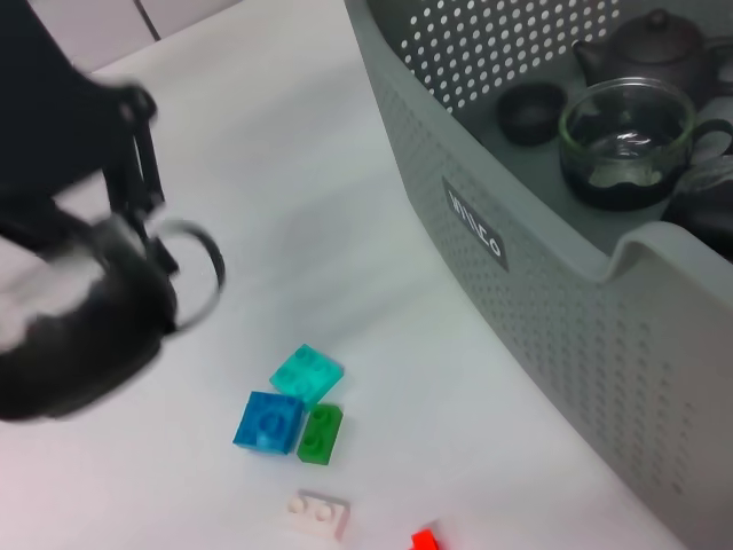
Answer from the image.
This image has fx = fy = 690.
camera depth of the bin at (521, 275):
29.0 cm
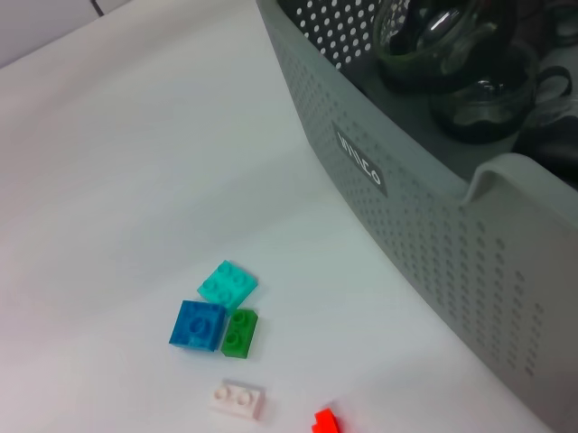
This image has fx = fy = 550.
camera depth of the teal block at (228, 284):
39.0 cm
